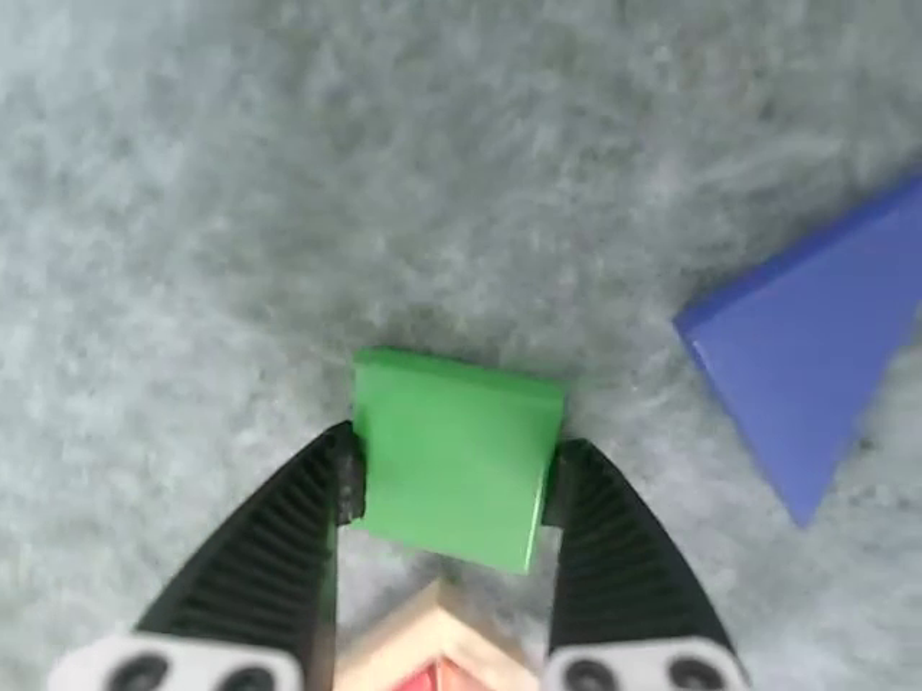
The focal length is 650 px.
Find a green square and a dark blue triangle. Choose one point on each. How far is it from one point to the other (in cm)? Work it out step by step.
Green square: pixel (457, 458), depth ~ 11.3 cm
Dark blue triangle: pixel (814, 339), depth ~ 10.5 cm
Gap across the image ~ 6.1 cm
Depth gap = 11.3 - 10.5 = 0.8 cm
Distance = sqrt(gap across the image**2 + depth gap**2) = sqrt(6.1**2 + 0.8**2) = 6.2 cm
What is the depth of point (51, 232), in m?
0.120
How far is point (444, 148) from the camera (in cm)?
10.7
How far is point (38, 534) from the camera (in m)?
0.150
